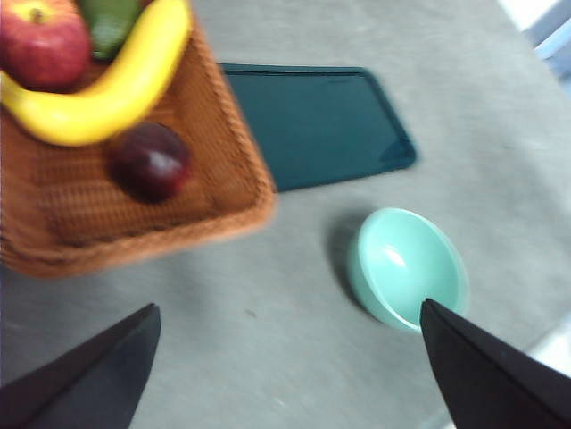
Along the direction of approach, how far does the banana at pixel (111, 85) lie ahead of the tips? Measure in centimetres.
23.9 centimetres

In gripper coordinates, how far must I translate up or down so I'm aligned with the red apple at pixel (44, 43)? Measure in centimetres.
up by 8.4 centimetres

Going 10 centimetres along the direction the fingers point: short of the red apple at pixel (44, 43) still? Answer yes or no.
yes

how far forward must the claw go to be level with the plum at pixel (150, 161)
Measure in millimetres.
190 millimetres

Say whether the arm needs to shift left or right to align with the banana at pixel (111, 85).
left

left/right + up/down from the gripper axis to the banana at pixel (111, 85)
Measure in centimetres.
left by 14.6 centimetres, then up by 5.4 centimetres

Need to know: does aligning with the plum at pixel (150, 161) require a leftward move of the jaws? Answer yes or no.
yes

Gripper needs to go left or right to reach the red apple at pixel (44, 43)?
left

